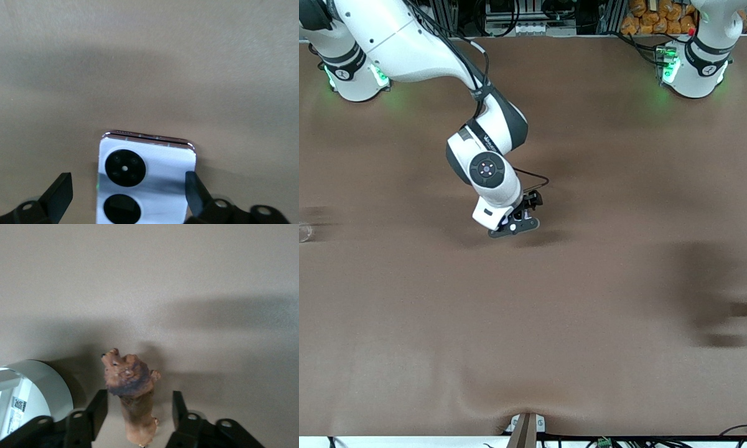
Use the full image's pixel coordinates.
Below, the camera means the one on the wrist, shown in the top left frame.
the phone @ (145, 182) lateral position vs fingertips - 14 mm to the right
